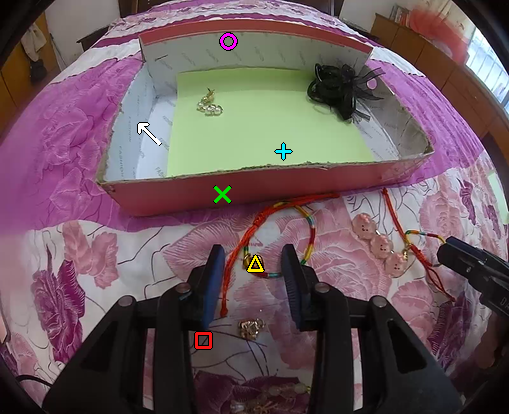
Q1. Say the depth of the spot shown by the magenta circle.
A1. 15 centimeters.

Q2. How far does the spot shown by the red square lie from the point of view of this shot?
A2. 9 centimeters.

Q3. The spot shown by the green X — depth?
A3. 11 centimeters.

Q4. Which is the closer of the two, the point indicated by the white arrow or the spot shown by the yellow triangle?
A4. The spot shown by the yellow triangle.

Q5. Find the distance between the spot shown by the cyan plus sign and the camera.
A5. 16 centimeters.

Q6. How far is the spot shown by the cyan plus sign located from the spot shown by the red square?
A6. 15 centimeters.

